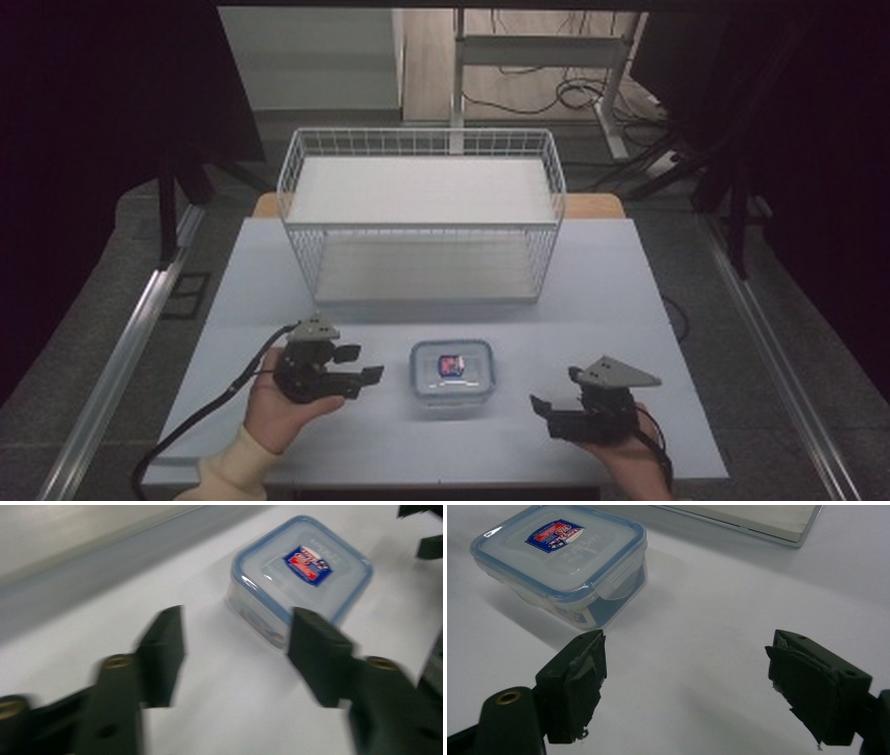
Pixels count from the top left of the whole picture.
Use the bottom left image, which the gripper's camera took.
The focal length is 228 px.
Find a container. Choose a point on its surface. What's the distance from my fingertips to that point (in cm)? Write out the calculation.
Where the fingertips would meet: pixel (231, 620), depth ≈ 10.8 cm
Container: pixel (300, 576), depth ≈ 18.0 cm
Ahead = object depth - fingertip depth = 18.0 - 10.8 = 7.2 cm
Right of the fingertips ≈ 5.8 cm
Down from the fingertips ≈ -3.8 cm
Distance = sqrt(ahead^2 + right^2 + down^2) = sqrt(7.2^2 + 5.8^2 + (-3.8)^2) = 10.0 cm
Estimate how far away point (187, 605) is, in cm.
20.5
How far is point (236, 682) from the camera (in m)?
0.182
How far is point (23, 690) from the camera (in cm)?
14.6
